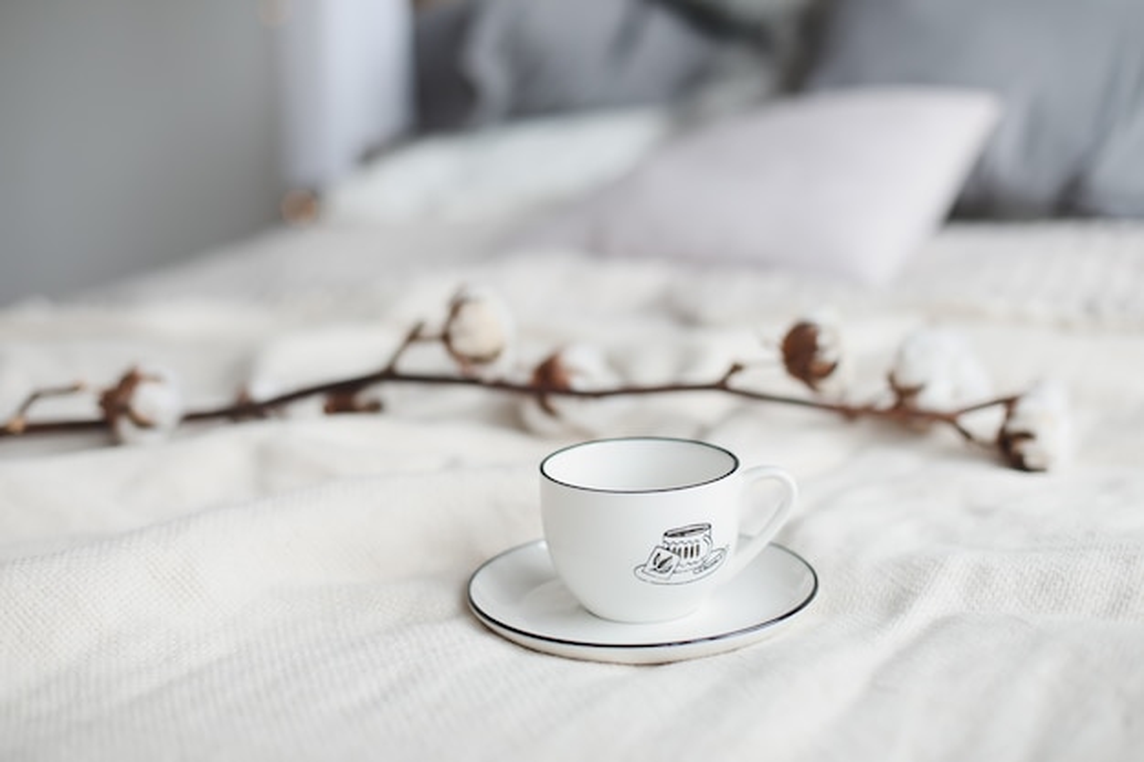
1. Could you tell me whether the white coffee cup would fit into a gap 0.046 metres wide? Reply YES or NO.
NO
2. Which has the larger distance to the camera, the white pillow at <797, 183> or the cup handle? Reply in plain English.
The white pillow.
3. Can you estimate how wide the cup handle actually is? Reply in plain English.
About 0.024 metres, judging by the image.
